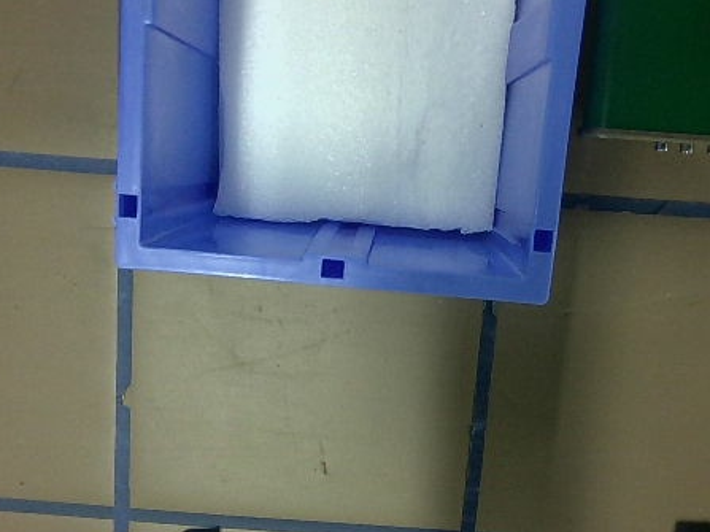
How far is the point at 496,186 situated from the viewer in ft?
1.426

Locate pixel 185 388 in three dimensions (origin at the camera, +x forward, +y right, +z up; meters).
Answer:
(0.495, -0.113, -0.082)

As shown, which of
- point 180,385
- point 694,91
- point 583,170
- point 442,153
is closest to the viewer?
point 694,91

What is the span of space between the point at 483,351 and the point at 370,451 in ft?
0.336

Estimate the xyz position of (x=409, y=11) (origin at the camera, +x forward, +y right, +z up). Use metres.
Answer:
(0.421, 0.031, 0.145)

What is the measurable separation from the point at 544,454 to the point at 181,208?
11.30 inches

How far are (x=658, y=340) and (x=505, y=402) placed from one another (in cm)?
10.8

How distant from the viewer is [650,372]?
0.480m

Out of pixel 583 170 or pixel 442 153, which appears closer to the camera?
pixel 442 153

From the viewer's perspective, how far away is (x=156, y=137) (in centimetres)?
35.2

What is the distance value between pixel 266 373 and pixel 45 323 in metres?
0.148

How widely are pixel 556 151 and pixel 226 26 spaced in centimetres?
20.9

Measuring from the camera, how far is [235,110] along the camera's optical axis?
0.433 meters

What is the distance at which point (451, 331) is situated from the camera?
1.579 feet

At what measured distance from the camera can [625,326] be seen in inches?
18.75

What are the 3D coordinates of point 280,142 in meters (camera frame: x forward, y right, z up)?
(0.435, -0.044, 0.072)

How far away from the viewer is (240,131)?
0.435m

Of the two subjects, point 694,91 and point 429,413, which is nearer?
point 694,91

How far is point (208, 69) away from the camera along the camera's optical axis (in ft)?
1.371

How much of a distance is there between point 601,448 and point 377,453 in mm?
152

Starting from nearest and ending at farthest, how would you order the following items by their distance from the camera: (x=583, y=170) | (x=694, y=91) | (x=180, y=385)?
(x=694, y=91)
(x=583, y=170)
(x=180, y=385)

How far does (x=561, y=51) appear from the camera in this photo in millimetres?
322
